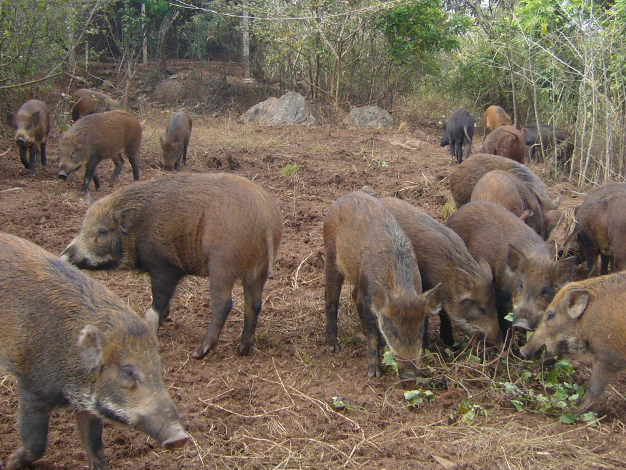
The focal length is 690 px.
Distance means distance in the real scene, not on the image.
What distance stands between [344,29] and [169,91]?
5.43 meters

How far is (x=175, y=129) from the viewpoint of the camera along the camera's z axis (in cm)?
1139

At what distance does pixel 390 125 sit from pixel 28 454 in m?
15.6

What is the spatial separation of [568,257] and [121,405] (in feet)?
13.6

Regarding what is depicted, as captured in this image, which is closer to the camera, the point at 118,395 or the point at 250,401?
the point at 118,395

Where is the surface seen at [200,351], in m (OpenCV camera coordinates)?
(-0.74, 0.76, 4.62)

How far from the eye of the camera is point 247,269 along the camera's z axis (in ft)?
15.4

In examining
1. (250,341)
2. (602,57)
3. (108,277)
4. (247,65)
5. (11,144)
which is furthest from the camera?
(247,65)

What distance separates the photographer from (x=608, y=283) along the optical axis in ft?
14.1

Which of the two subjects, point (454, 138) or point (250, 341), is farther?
point (454, 138)

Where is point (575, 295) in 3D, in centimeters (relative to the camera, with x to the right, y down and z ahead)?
(165, 38, 433)

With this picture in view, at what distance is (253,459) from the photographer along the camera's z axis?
3515 mm

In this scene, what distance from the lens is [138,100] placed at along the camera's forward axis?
18.4m

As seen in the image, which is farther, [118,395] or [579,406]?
[579,406]

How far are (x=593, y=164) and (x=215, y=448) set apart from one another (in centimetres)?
892

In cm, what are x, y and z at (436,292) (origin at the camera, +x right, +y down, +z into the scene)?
(81, 37, 451)

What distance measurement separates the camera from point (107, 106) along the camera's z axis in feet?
43.2

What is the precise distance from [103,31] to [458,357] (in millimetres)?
17248

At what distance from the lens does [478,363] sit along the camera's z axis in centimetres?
464

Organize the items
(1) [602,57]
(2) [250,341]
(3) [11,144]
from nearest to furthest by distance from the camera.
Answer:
(2) [250,341] → (1) [602,57] → (3) [11,144]

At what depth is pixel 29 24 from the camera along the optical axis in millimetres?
12081

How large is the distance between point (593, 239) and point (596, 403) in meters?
2.36

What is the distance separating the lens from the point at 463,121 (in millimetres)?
12622
